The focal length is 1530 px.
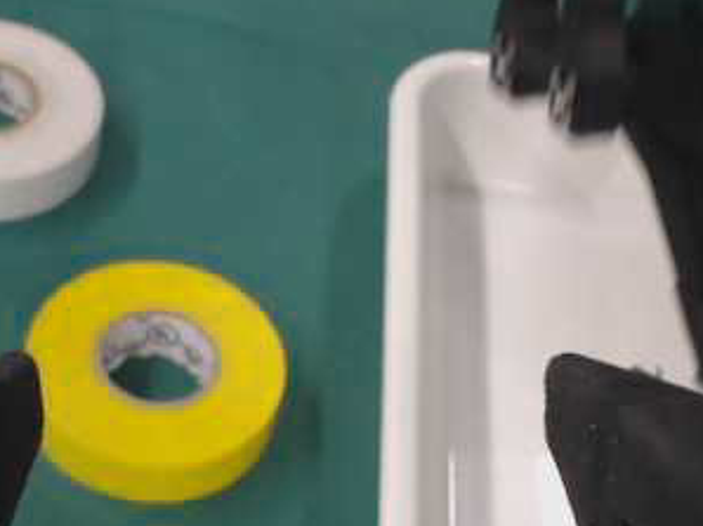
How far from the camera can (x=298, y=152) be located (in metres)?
0.527

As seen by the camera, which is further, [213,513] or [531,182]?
[531,182]

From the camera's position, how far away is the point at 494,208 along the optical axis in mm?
530

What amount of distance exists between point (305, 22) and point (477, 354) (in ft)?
0.521

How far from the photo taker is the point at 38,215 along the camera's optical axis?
0.483m

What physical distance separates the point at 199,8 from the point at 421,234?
0.510ft

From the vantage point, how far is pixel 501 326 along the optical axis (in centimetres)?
49.5

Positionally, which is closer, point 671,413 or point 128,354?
point 671,413

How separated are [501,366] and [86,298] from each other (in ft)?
0.436

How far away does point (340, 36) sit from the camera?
1.877 feet

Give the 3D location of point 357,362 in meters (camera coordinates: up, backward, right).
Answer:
(-0.031, -0.473, 0.002)

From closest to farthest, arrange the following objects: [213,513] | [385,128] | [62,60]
[213,513]
[62,60]
[385,128]

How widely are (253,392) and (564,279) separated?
0.133 metres

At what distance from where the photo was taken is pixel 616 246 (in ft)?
1.743

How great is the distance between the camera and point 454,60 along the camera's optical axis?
502mm

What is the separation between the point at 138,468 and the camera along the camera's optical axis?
41.1 cm

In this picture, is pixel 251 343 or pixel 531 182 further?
pixel 531 182

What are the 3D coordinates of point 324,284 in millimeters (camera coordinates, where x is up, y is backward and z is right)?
(-7, -491, -9)

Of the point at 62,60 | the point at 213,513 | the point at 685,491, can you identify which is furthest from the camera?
the point at 62,60

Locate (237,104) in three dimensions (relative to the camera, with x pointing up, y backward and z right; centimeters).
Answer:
(5.5, -53.6, -4.0)

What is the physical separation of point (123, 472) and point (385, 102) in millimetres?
196

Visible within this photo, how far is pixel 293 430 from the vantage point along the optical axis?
45.1 centimetres

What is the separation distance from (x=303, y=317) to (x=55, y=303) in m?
0.082
